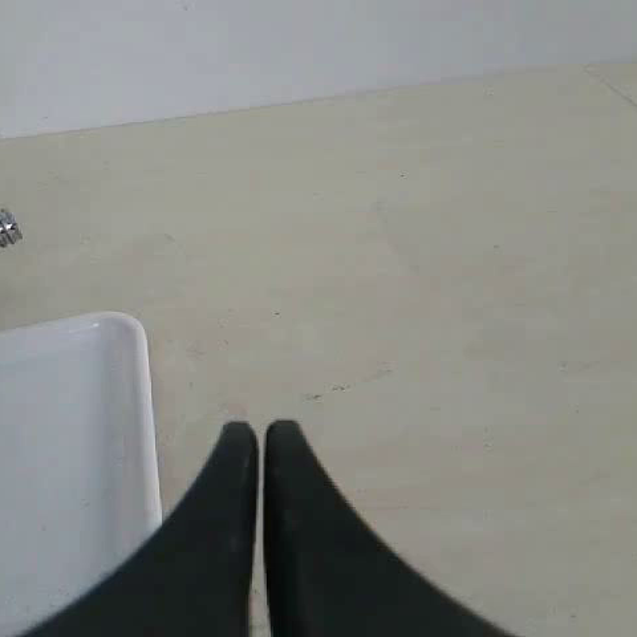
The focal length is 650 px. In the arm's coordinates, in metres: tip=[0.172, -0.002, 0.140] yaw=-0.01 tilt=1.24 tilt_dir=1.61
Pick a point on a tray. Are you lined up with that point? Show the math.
Tray: pixel (45, 437)
Going straight down, the gripper lands: below the picture
Gap right in the picture ≈ -0.135 m
Gap up in the picture ≈ 0.144 m
Picture right, in the arm's axes = (cos(yaw), sin(yaw)) = (cos(-0.01), sin(-0.01)) = (1.000, -0.010)
Picture up, in the arm's axes = (-sin(yaw), cos(yaw)) = (0.010, 1.000)
Move = gap right × picture right + gap up × picture up = -0.135 × (1.000, -0.010) + 0.144 × (0.010, 1.000) = (-0.134, 0.145) m
Goal = tip + move = (0.172, -0.002) + (-0.134, 0.145) = (0.038, 0.143) m
Length of the move = √((-0.134)² + 0.145²) = 0.197 m
Lined up (within 0.02 m)? 0.197 ≥ 0.02, so no
